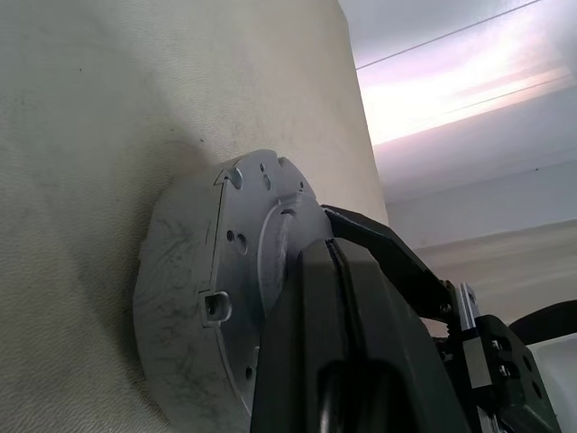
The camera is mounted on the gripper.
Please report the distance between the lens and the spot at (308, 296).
~6.8 centimetres
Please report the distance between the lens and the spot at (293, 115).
~30.1 centimetres
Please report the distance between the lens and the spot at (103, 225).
~10.3 centimetres
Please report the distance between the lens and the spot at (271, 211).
~11.6 centimetres
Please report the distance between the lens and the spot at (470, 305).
~15.4 centimetres
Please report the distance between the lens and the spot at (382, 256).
~15.1 centimetres
